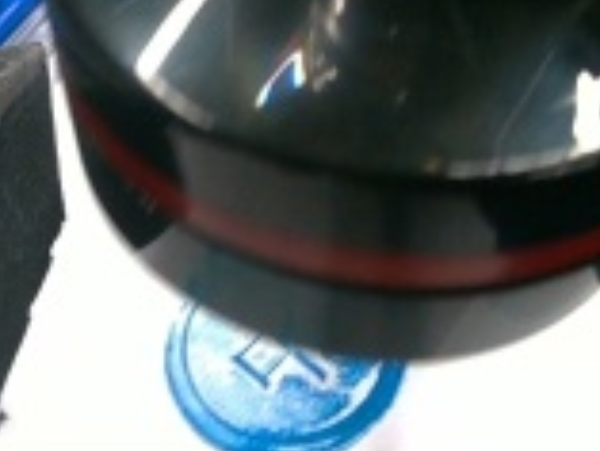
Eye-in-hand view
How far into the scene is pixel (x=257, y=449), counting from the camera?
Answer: Approx. 14.8 cm.
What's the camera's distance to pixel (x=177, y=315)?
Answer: Approx. 16.2 cm.
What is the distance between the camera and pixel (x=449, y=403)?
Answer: Approx. 15.4 cm.
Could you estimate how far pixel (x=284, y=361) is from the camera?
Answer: Approx. 15.8 cm.
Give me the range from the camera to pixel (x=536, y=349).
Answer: Approx. 16.0 cm.
